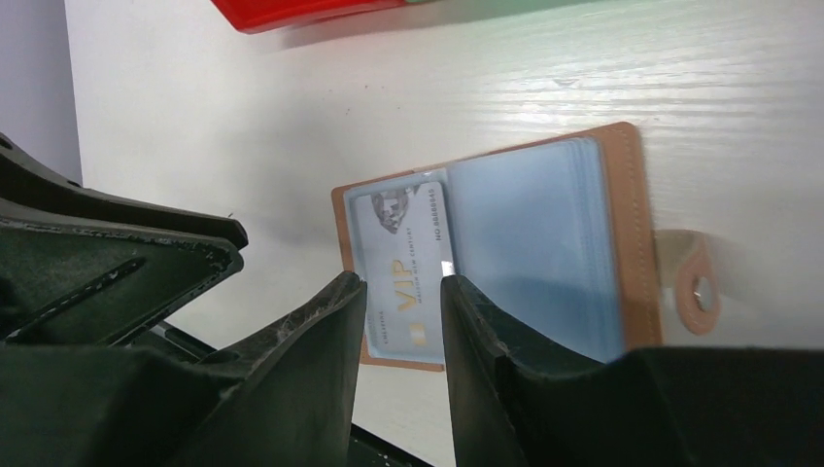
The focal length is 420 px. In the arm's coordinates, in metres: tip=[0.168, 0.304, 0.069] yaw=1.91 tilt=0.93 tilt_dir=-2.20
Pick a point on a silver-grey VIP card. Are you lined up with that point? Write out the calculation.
Silver-grey VIP card: at (398, 216)
Where the gripper would land if lowered straight down: (476, 257)
Error right in the image ≈ -0.047 m
Error up in the image ≈ 0.016 m
Image right, in the arm's axes = (cos(yaw), sin(yaw)) = (cos(1.91), sin(1.91)) = (-0.333, 0.943)
Image up, in the arm's axes = (-sin(yaw), cos(yaw)) = (-0.943, -0.333)
Move = error right * image right + error up * image up = -0.047 * (-0.333, 0.943) + 0.016 * (-0.943, -0.333) = (0.001, -0.050) m
New position = tip + move = (0.168, 0.304) + (0.001, -0.050) = (0.169, 0.254) m
Length of the move = sqrt(0.001^2 + (-0.050)^2) = 0.050 m
Lined up (within 0.02 m)? 0.050 >= 0.02, so no
